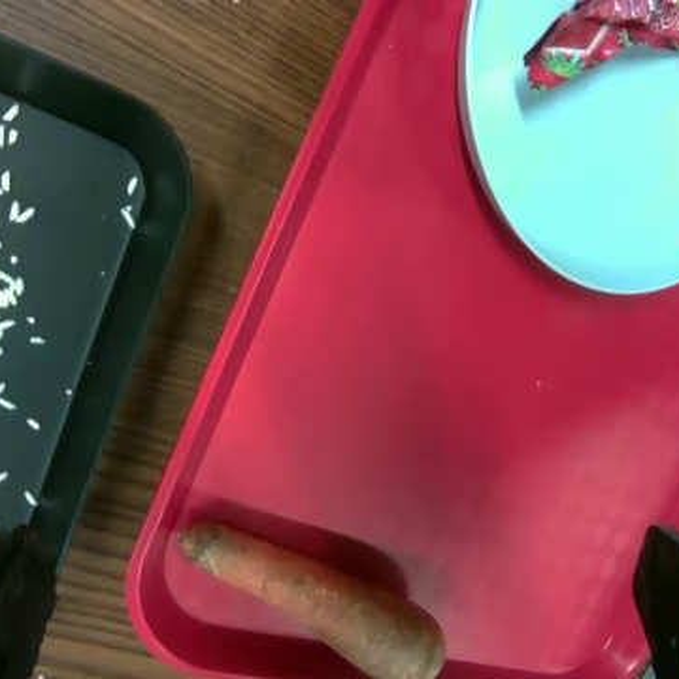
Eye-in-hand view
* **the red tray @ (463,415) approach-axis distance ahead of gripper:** 16.3 cm
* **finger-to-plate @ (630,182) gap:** 24.8 cm
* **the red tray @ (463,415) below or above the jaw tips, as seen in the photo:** above
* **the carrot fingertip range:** 17.3 cm
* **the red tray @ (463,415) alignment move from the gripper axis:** right by 5.4 cm, then down by 7.9 cm
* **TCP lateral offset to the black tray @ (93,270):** left by 8.3 cm
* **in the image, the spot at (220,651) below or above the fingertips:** below
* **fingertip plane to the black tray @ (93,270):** 12.2 cm
